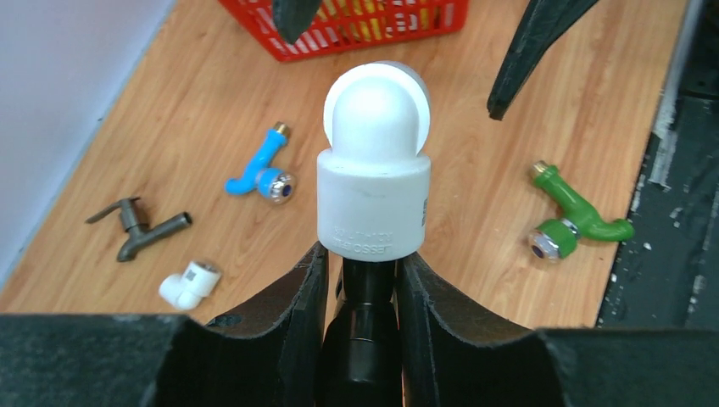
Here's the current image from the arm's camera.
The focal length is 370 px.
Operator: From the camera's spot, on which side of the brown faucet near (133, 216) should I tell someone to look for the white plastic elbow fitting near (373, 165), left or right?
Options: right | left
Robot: right
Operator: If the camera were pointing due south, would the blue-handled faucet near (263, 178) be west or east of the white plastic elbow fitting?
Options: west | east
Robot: east
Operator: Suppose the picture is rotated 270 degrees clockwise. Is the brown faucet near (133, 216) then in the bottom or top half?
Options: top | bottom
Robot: bottom
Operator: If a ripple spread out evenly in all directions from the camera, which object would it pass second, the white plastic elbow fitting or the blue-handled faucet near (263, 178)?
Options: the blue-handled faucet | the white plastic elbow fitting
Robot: the blue-handled faucet
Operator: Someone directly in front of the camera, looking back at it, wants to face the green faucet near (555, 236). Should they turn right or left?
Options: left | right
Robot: left
